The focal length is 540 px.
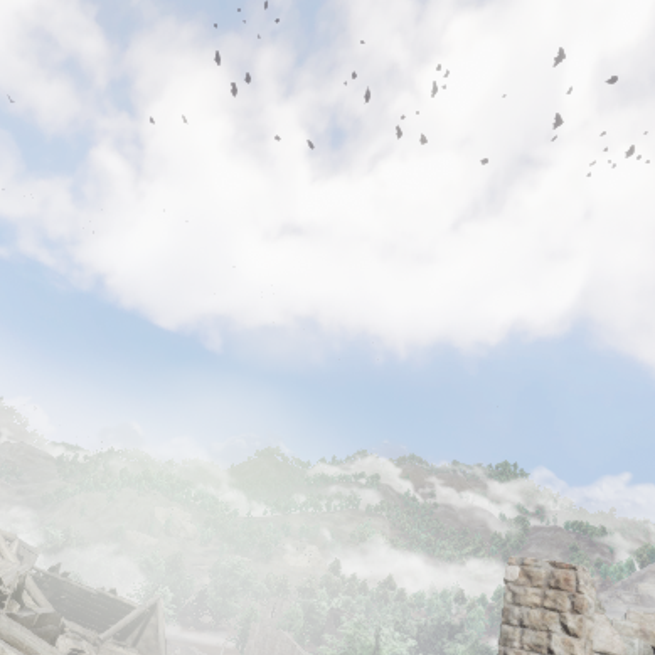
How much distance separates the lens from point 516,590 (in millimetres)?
9325

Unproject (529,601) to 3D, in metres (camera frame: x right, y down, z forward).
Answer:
(3.23, 4.59, 9.08)

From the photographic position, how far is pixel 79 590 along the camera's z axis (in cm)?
2933

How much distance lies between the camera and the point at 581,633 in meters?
8.35

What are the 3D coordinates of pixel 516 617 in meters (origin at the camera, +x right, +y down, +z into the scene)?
(3.02, 4.86, 9.06)

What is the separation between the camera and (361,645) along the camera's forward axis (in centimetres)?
4535

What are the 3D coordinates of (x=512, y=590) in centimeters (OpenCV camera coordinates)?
(305, 454, 936)

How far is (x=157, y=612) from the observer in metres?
29.5

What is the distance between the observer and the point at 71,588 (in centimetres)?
2921

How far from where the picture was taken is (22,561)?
3850 cm

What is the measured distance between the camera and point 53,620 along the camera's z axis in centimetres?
1656

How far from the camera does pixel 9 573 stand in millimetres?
12772
